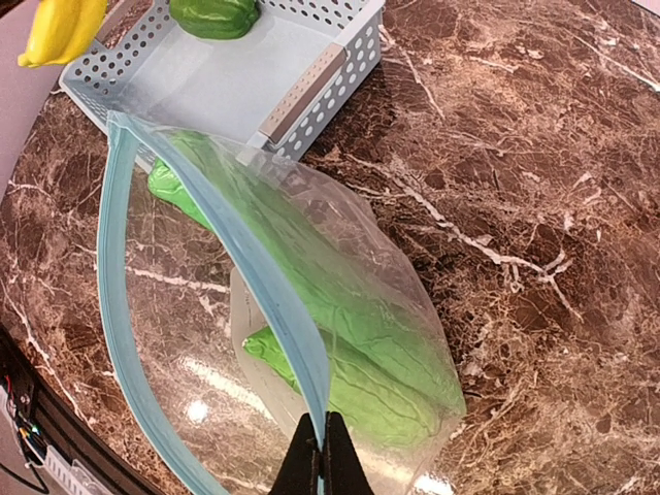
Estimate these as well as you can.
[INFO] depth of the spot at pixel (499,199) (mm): 247
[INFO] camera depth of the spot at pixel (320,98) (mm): 241
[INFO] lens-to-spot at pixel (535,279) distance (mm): 231
